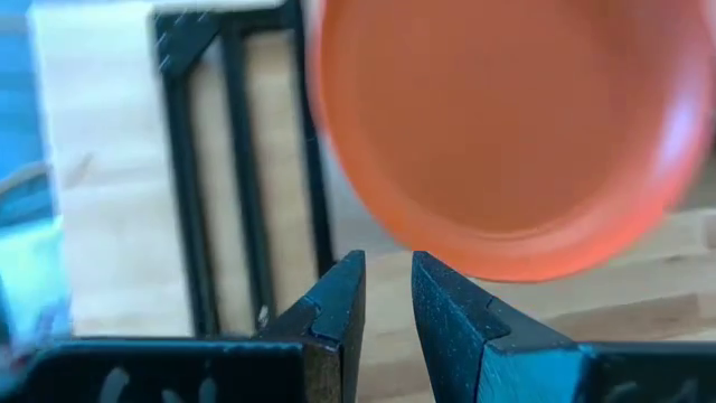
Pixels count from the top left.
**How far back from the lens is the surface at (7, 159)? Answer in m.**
0.959 m

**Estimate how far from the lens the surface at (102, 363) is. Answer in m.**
0.034 m

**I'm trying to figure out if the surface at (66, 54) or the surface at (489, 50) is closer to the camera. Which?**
the surface at (489, 50)

